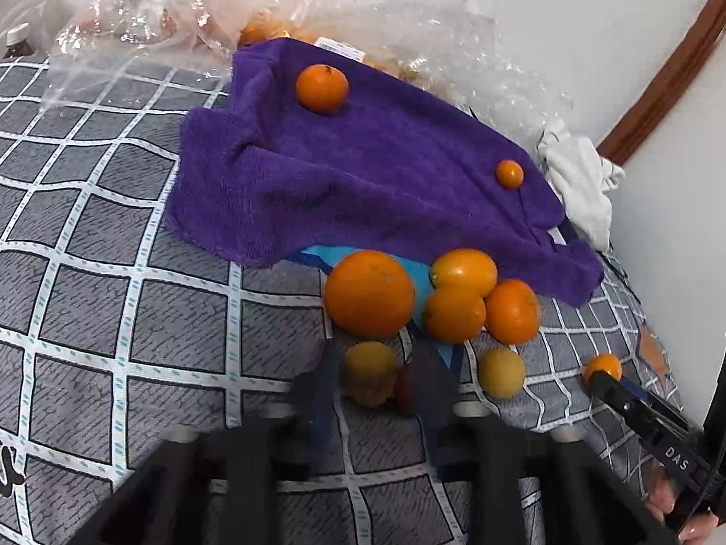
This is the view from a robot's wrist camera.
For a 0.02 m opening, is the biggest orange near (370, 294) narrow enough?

nope

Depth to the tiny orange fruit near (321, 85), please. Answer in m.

approx. 0.216 m

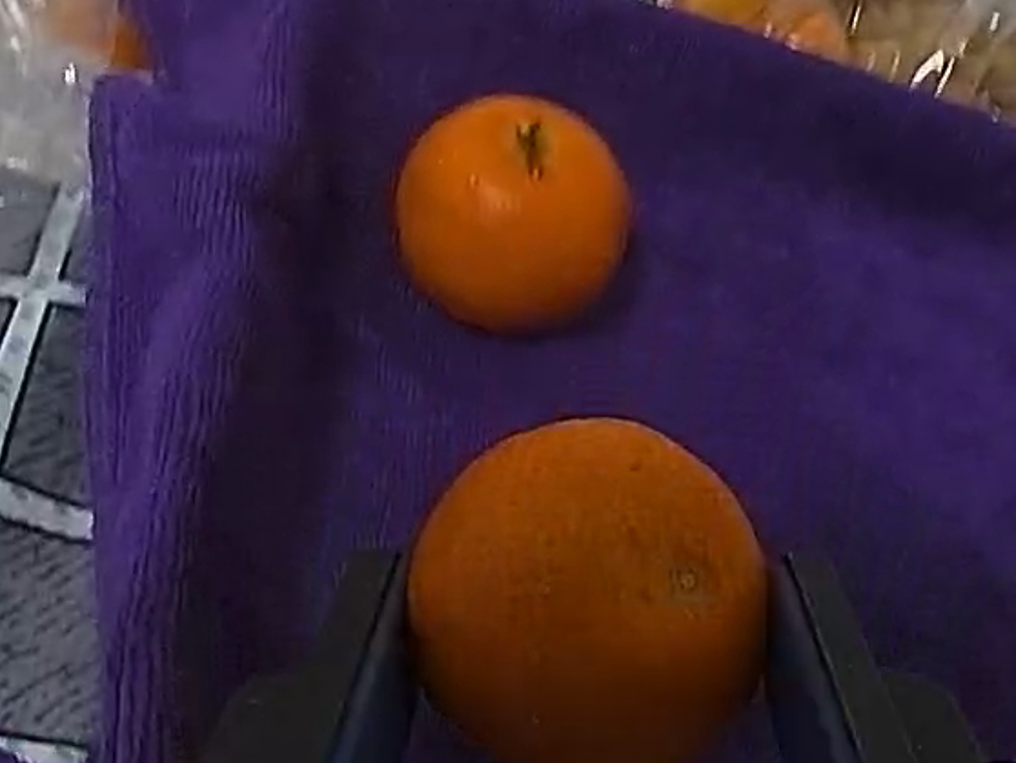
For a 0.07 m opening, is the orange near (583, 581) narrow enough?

yep

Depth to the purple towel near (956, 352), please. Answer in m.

approx. 0.256 m

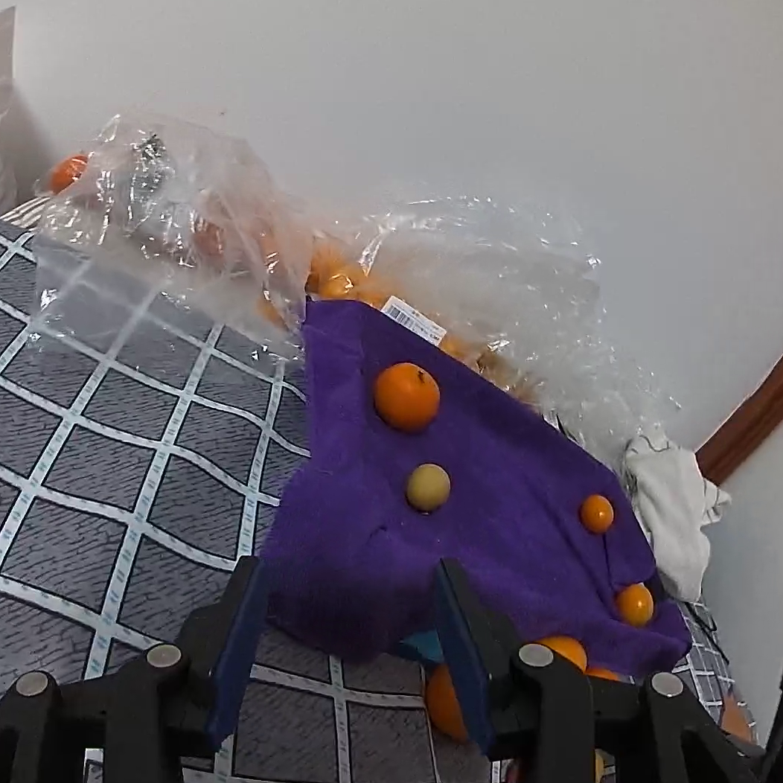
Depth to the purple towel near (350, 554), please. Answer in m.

approx. 0.154 m

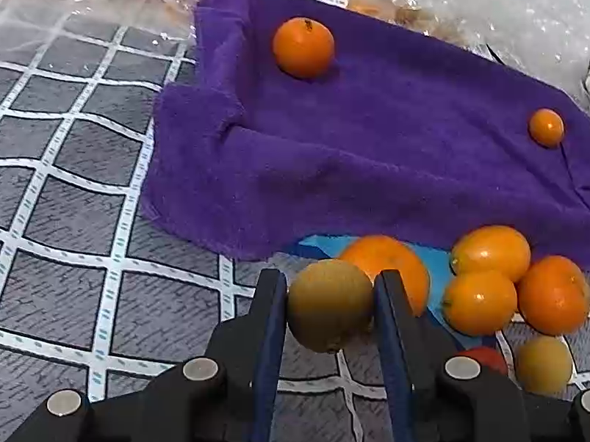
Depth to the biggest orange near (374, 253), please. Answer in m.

approx. 0.169 m

